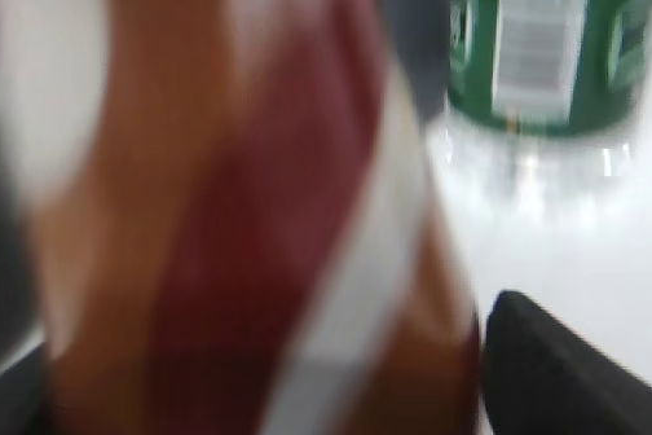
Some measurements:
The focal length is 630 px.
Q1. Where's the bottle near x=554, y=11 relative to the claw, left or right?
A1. right

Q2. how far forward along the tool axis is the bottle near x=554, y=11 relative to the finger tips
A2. roughly 2.4 in

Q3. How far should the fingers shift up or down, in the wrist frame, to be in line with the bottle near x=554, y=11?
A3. up by 2.1 in

